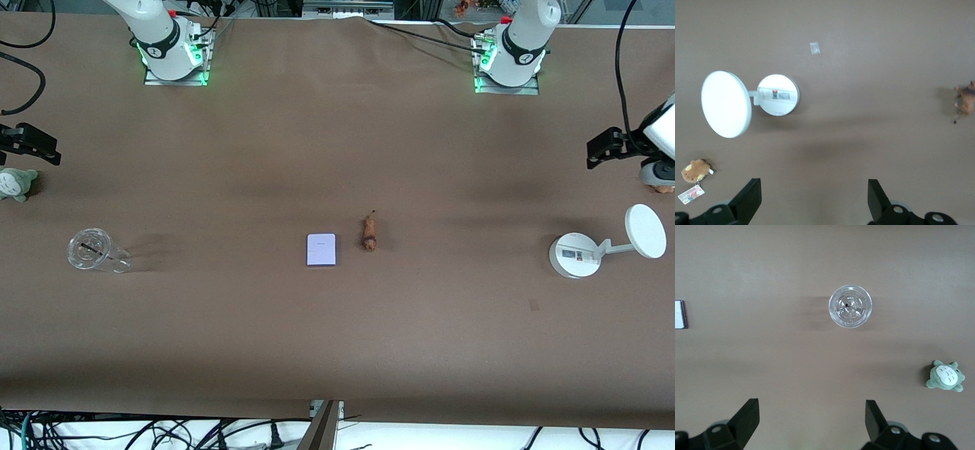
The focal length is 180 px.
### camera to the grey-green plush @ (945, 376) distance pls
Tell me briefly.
Its depth is about 53.7 cm.

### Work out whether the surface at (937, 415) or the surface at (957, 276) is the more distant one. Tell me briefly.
The farther one is the surface at (937, 415).

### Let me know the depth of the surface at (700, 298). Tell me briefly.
Estimated at 55.1 cm.

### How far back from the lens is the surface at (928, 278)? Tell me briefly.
That's 53.7 cm.

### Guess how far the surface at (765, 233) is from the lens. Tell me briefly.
Close to 51.4 cm.

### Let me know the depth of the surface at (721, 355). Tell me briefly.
58.7 cm from the camera.

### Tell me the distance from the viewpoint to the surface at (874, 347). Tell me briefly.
About 58.0 cm from the camera.

